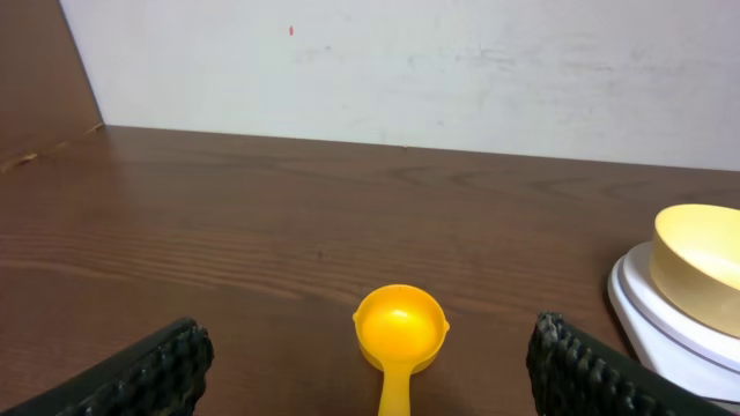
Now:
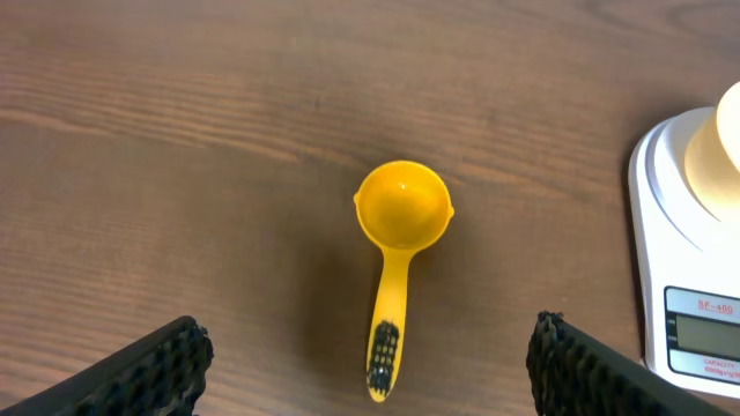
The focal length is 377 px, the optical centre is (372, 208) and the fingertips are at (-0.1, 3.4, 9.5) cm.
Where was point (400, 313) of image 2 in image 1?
out of view
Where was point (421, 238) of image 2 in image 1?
[420, 352]
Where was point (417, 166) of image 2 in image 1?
[412, 289]
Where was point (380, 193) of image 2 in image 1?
[378, 311]
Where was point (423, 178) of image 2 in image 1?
[418, 298]
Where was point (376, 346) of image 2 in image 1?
out of view
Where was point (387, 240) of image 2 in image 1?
[386, 355]
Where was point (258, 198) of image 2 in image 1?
[259, 329]
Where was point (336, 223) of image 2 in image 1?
[334, 350]
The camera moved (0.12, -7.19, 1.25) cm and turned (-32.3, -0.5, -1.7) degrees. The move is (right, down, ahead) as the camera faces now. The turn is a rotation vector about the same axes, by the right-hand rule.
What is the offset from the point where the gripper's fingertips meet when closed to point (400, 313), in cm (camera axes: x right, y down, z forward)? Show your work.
In image 1: out of view, so can't triangulate
Depth by eye ≈ 23.9 cm
Right of the camera = (x − centre x) × depth ÷ focal length = (400 − 372) × 23.9 ÷ 377 = 1.8 cm
Down from the camera = (y − centre y) × depth ÷ focal length = (313 − 208) × 23.9 ÷ 377 = 6.7 cm
Offset = (right, down, depth) − fingertips = (1.8, 6.7, 23.9) − (-0.1, 3.4, 9.5) = (1.9, 3.3, 14.4) cm
Between the fingers? no
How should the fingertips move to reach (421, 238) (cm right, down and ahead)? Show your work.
In image 1: (420, 352)
Lens distortion: small
Corrected for the turn = (420, 352) rotated by (32.3, 0.5, 1.7) degrees = (420, 133)
Disparity in y = 133 − 238 = -105 px
Pixels from centre = 133 − 208 = -75 px
Depth = (focal length × move down − pixels from centre × move ahead) ÷ disparity = (377 × (-7.19) − (-75) × 1.25) ÷ (-105) = (-2710.63 − (-93.75)) ÷ (-105) = -2616.88 ÷ (-105) = 24.9 cm
Right of the camera = (x − centre x) × depth ÷ focal length = (421 − 372) × 24.9 ÷ 377 = 3.2 cm
Down from the camera = (y − centre y) × depth ÷ focal length = (238 − 208) × 24.9 ÷ 377 = 2.0 cm
Offset = (right, down, depth) − fingertips = (3.2, 2.0, 24.9) − (-0.1, 3.4, 9.5) = (3.3, -1.4, 15.4) cm
Between the fingers? no
